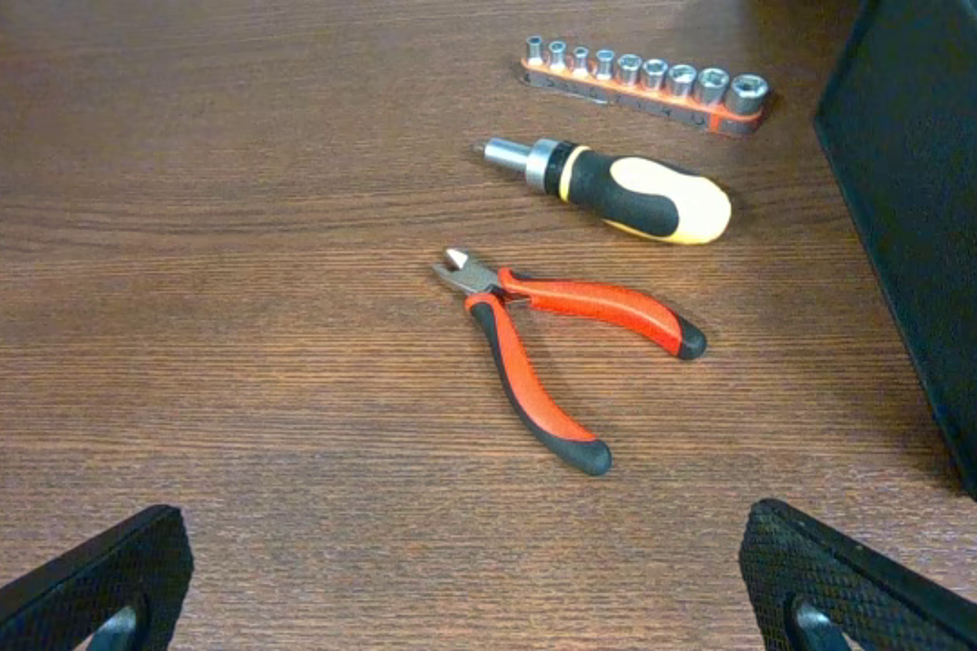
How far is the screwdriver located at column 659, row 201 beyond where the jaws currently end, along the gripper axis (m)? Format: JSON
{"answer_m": 0.153}

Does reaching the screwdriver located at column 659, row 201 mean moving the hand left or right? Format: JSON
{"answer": "right"}

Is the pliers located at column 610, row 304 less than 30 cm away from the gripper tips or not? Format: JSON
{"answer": true}

